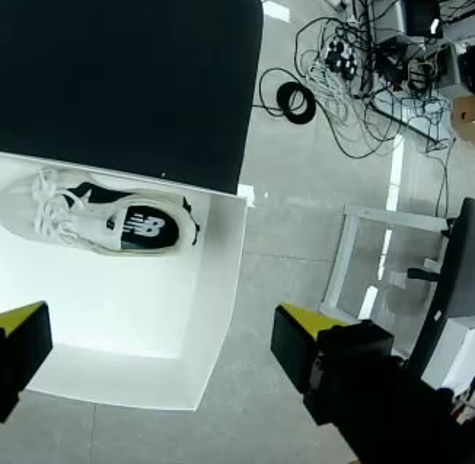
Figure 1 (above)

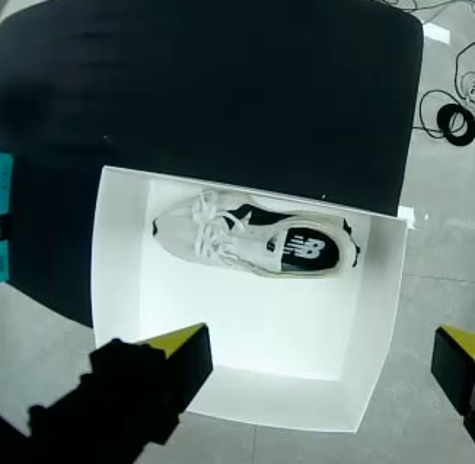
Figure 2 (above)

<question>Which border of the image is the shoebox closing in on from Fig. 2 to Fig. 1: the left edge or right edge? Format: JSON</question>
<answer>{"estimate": "left edge"}</answer>
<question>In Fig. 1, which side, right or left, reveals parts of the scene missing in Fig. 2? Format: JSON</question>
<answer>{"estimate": "right"}</answer>
